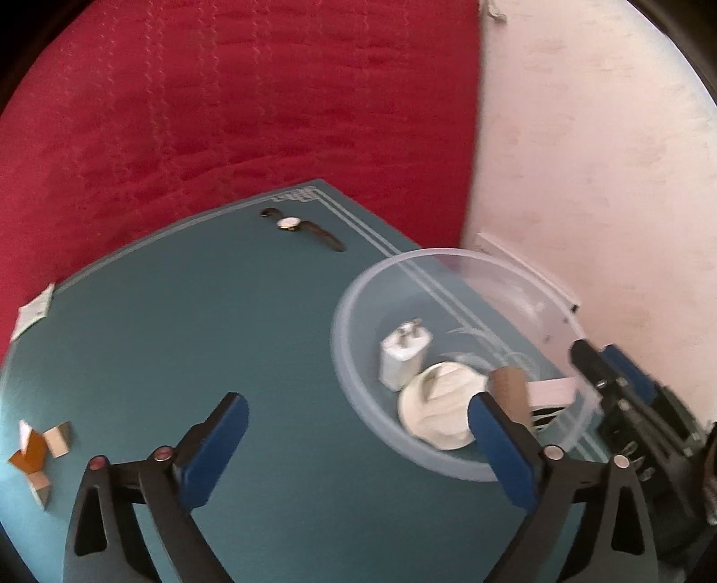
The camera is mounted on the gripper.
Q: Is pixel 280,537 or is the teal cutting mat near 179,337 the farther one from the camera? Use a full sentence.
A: As for pixel 280,537 and the teal cutting mat near 179,337, the farther away is the teal cutting mat near 179,337.
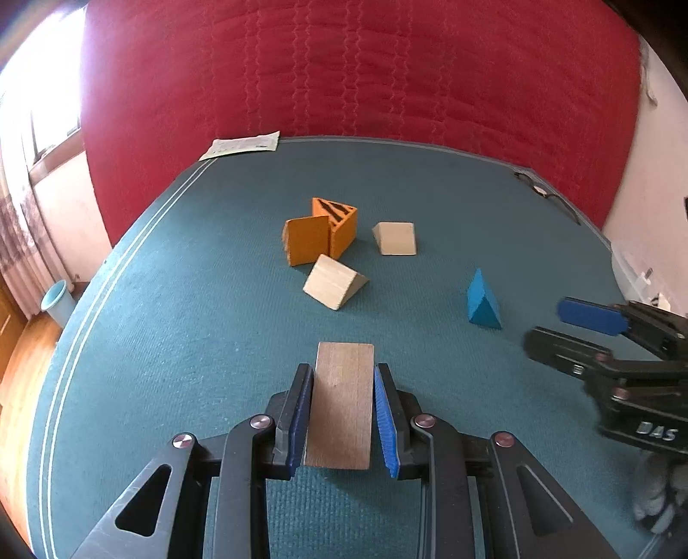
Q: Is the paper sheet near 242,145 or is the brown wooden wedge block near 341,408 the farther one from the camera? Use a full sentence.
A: As for the paper sheet near 242,145 and the brown wooden wedge block near 341,408, the farther away is the paper sheet.
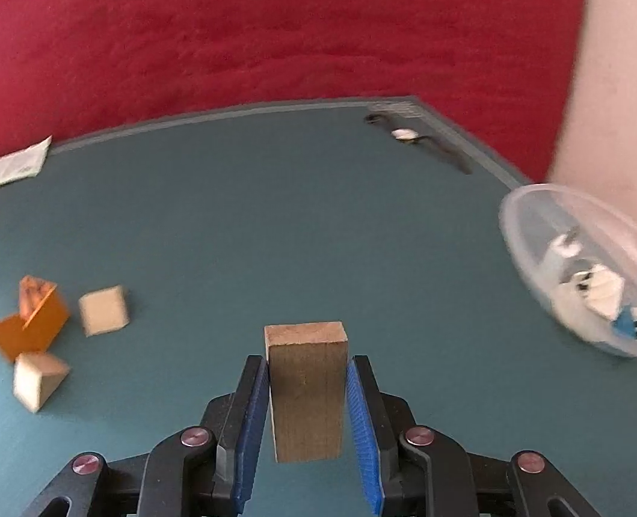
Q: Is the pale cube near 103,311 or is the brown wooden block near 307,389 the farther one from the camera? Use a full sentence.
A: As for the pale cube near 103,311 and the brown wooden block near 307,389, the farther away is the pale cube.
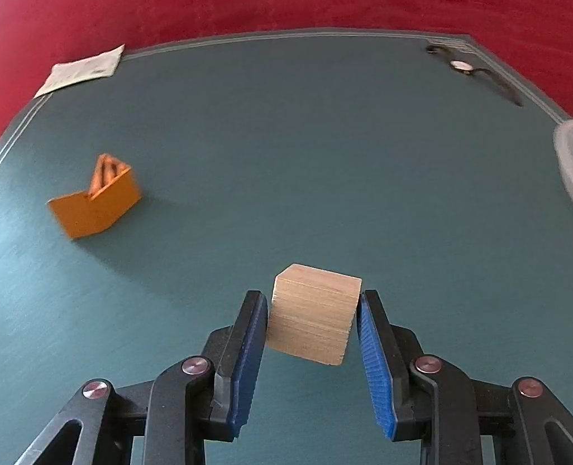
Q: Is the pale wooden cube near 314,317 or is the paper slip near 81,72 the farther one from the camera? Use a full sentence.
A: As for the pale wooden cube near 314,317 and the paper slip near 81,72, the farther away is the paper slip.
